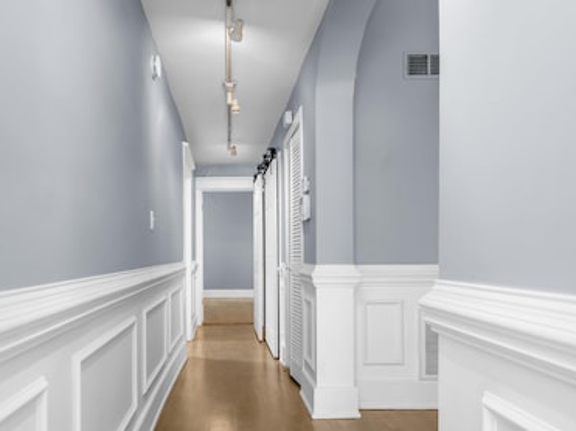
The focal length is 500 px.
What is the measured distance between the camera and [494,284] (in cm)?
106

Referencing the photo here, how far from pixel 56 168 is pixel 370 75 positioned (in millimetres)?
2853

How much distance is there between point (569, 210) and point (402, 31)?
3343mm

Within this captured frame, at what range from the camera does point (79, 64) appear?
172 cm

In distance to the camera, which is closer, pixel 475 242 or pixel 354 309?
pixel 475 242

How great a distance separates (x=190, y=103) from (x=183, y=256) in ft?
5.97

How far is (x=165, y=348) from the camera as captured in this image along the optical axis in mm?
3898

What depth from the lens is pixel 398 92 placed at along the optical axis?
388 cm

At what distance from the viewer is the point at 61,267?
1470 mm

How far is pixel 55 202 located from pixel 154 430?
88.7 inches

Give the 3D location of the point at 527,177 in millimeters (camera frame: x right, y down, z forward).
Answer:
(427, -67, 971)

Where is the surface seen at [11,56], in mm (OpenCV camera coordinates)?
(-676, -389, 1159)

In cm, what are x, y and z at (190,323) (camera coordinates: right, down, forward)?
(-131, 144, 650)

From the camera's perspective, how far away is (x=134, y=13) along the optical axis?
9.19 feet

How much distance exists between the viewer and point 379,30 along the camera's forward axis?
3857mm

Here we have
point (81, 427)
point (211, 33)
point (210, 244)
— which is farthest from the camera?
point (210, 244)

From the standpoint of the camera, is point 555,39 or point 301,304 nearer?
point 555,39

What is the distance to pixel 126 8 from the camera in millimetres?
2578

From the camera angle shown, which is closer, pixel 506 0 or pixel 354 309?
pixel 506 0

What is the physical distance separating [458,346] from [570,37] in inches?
27.4

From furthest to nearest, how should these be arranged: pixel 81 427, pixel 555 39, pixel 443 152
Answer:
pixel 81 427 > pixel 443 152 > pixel 555 39

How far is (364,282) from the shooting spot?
3.78 metres

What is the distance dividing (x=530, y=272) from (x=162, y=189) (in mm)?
3236
